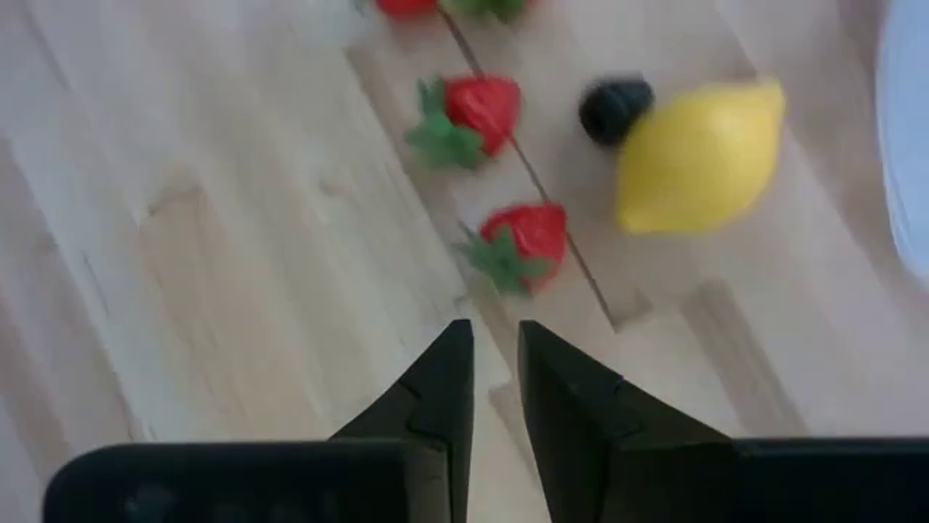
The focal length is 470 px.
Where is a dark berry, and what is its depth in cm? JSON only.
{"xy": [617, 106], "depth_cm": 16.0}
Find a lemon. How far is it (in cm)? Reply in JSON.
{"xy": [700, 153], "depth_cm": 14.0}
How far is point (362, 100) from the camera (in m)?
0.20
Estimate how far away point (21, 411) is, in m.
0.24
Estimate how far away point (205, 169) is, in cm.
21.7
